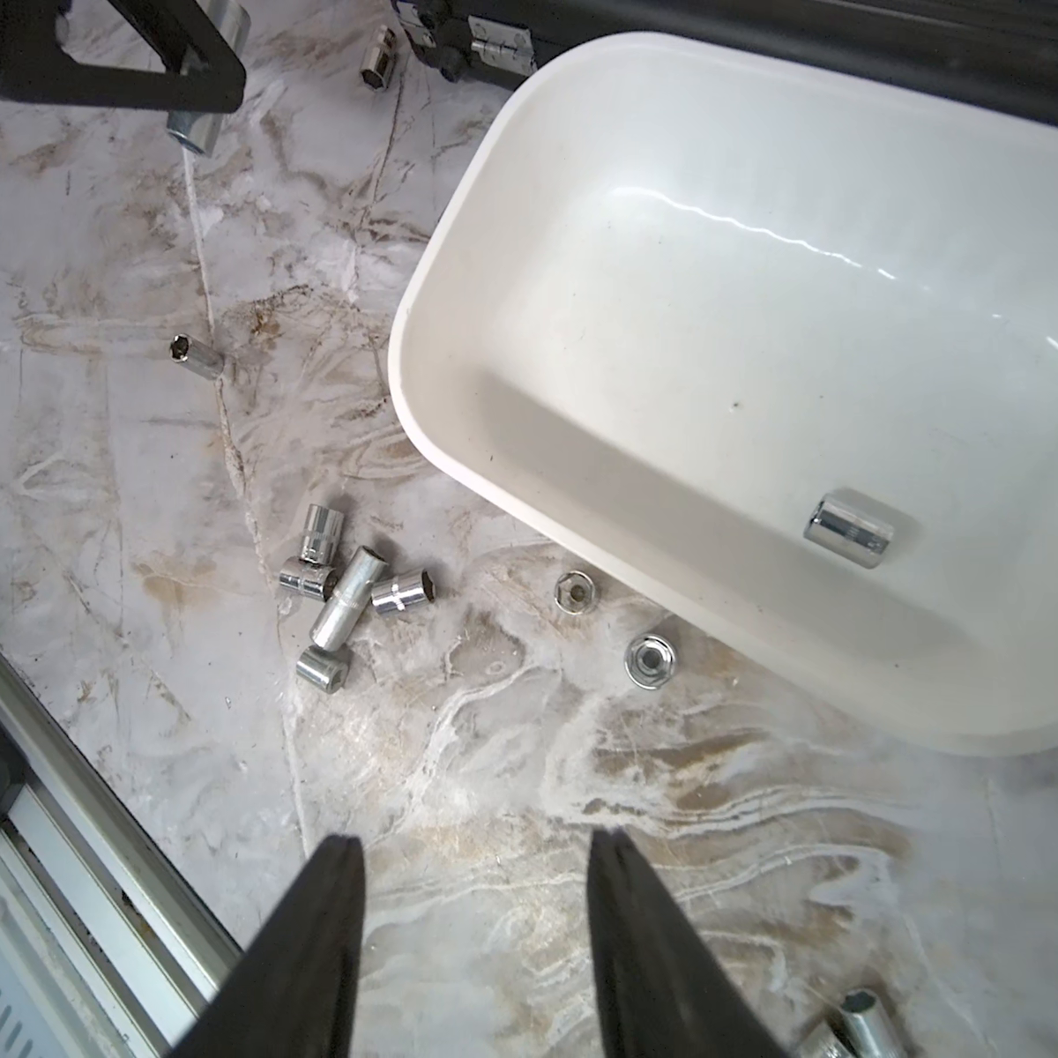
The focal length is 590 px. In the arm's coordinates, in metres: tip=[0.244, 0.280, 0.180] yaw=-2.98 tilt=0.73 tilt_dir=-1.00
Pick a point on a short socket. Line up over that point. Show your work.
Short socket: at (405, 592)
Where the gripper would land: (612, 735)
Offset right in the picture ≈ -0.086 m
Offset up in the picture ≈ 0.055 m
Picture right, in the arm's axes = (cos(yaw), sin(yaw)) = (cos(-2.98), sin(-2.98)) = (-0.987, -0.161)
Picture up, in the arm's axes = (-sin(yaw), cos(yaw)) = (0.161, -0.987)
Move = offset right · picture right + offset up · picture up = -0.086 · (-0.987, -0.161) + 0.055 · (0.161, -0.987) = (0.094, -0.040) m
New position = tip + move = (0.244, 0.280) + (0.094, -0.040) = (0.338, 0.240) m
Length of the move = √(0.094² + (-0.040)²) = 0.102 m
Lined up before moving (within 0.02 m)? 0.102 ≥ 0.02, so no
